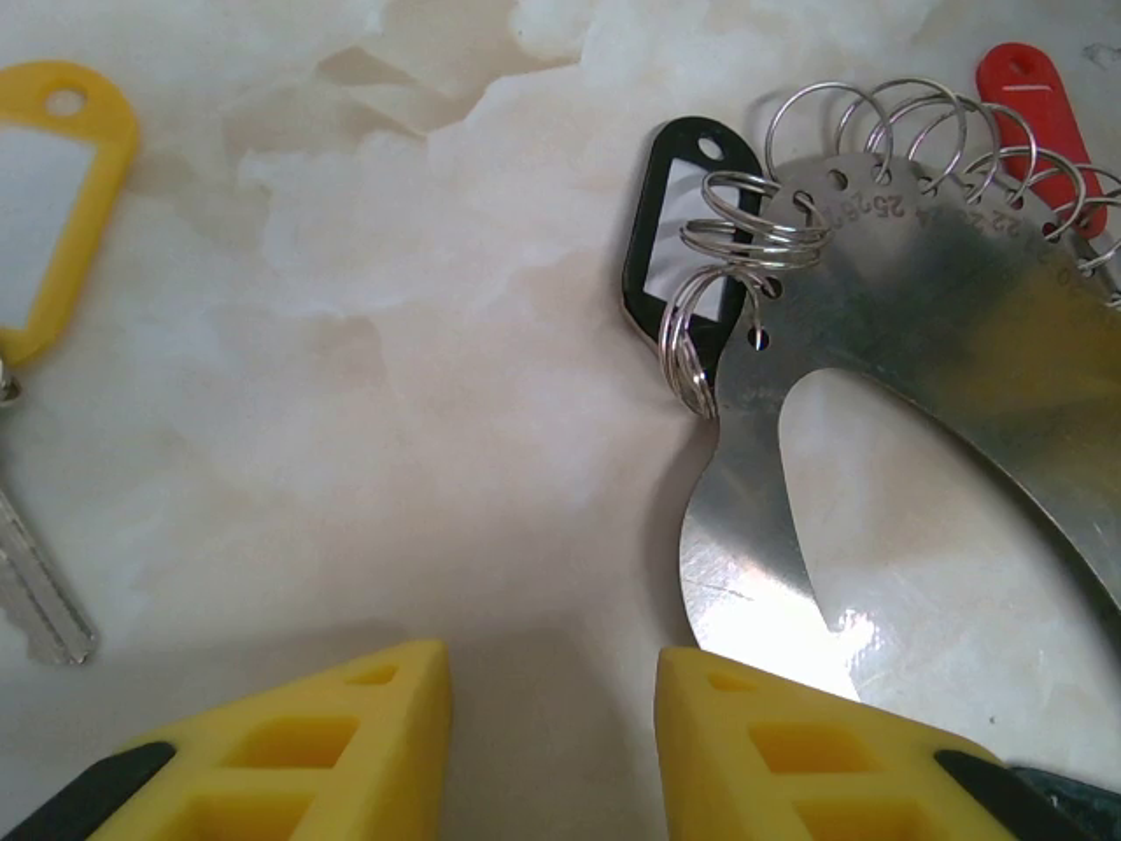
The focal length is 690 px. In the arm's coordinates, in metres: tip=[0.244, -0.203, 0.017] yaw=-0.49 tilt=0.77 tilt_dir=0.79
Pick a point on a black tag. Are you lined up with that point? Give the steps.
Black tag: pixel (676, 218)
Spot straight below the gripper: (541, 674)
Gap right in the picture ≈ 0.023 m
Gap up in the picture ≈ 0.077 m
Picture right, in the arm's axes = (cos(yaw), sin(yaw)) = (cos(-0.49), sin(-0.49)) = (0.882, -0.471)
Picture up, in the arm's axes = (-sin(yaw), cos(yaw)) = (0.471, 0.882)
Move = gap right · picture right + gap up · picture up = 0.023 · (0.882, -0.471) + 0.077 · (0.471, 0.882) = (0.057, 0.057) m
Target = tip + move = (0.244, -0.203) + (0.057, 0.057) = (0.301, -0.146) m
Distance to move = √(0.057² + 0.057²) = 0.081 m
Lined up (within 0.02 m)? 0.081 ≥ 0.02, so no
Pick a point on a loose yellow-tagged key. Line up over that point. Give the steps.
Loose yellow-tagged key: pixel (53, 193)
Spot straight below the gripper: (541, 674)
Gap right in the picture ≈ -0.073 m
Gap up in the picture ≈ 0.065 m
Picture right, in the arm's axes = (cos(yaw), sin(yaw)) = (cos(-0.49), sin(-0.49)) = (0.882, -0.471)
Picture up, in the arm's axes = (-sin(yaw), cos(yaw)) = (0.471, 0.882)
Move = gap right · picture right + gap up · picture up = -0.073 · (0.882, -0.471) + 0.065 · (0.471, 0.882) = (-0.034, 0.092) m
Target = tip + move = (0.244, -0.203) + (-0.034, 0.092) = (0.210, -0.111) m
Distance to move = √((-0.034)² + 0.092²) = 0.098 m
Lined up before the move (within 0.02 m)? 0.098 ≥ 0.02, so no
